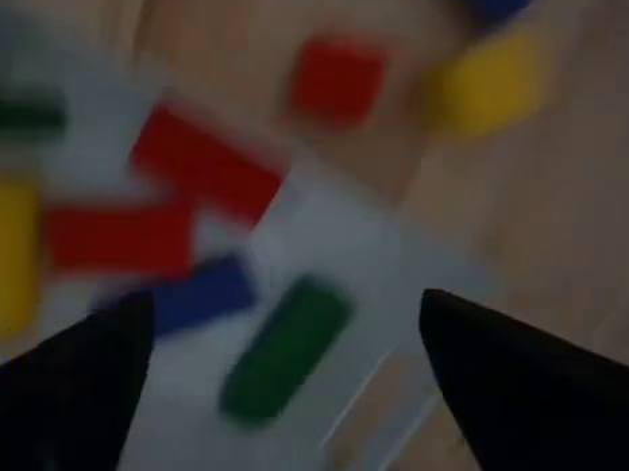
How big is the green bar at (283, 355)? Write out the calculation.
Actual size ~ 8.3 cm
Endpoints: (237, 420), (332, 286)
Size in pixels = sqrt((332 - 237)**2 + (420 - 286)**2) = 164 px
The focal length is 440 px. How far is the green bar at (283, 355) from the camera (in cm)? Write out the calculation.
Distance = focal length * actual size / size in pixels = 440 * 8.3 / 164 = 22.3 cm
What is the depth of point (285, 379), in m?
0.213
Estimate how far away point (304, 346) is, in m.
0.208
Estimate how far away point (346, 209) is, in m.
0.206
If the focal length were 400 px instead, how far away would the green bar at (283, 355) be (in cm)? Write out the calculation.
Distance = focal length * actual size / size in pixels = 400 * 8.3 / 164 = 20.2 cm
